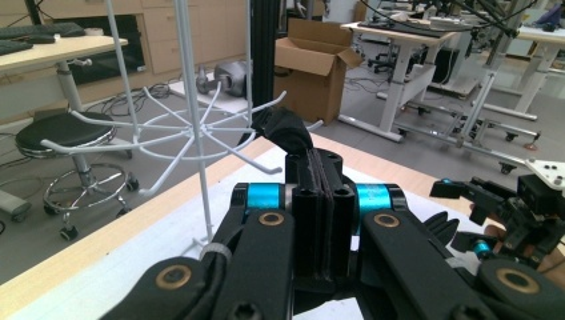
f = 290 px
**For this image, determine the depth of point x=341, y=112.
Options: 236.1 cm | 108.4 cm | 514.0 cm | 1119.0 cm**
236.1 cm

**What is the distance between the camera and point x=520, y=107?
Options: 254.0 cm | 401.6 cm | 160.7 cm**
254.0 cm

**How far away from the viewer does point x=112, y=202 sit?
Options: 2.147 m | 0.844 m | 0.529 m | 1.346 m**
1.346 m

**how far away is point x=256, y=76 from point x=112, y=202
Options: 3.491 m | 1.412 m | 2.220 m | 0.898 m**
0.898 m

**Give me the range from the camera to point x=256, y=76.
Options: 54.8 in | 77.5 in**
54.8 in

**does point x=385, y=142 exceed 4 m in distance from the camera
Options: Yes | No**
No

